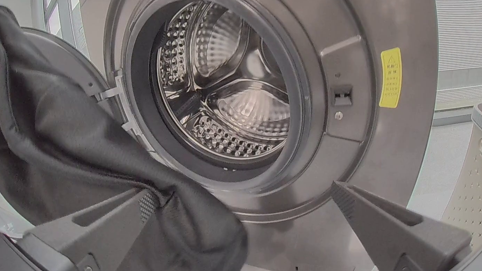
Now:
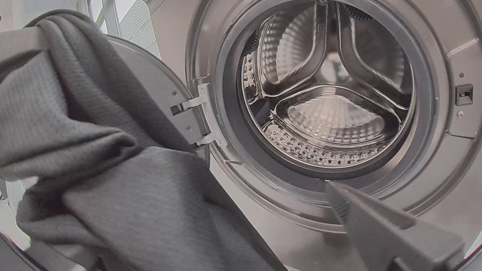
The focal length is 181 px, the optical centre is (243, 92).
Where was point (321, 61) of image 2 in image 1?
[244, 57]
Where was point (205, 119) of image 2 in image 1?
[123, 109]
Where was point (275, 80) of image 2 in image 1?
[205, 73]
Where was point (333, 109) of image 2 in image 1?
[259, 102]
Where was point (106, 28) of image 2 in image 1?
[58, 12]
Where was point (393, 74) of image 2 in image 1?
hidden
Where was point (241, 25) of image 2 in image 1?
[141, 22]
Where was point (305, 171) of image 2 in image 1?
[213, 161]
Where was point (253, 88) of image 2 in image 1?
[184, 80]
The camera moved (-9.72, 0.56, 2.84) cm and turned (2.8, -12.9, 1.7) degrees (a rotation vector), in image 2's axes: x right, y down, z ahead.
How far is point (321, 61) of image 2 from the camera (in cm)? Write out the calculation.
In image 1: (244, 57)
Lens distortion: too large to triangulate
Estimated depth ≈ 46.4 cm
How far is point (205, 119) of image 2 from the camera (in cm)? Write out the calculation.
In image 1: (123, 109)
Lens distortion: too large to triangulate
Estimated depth ≈ 36.4 cm
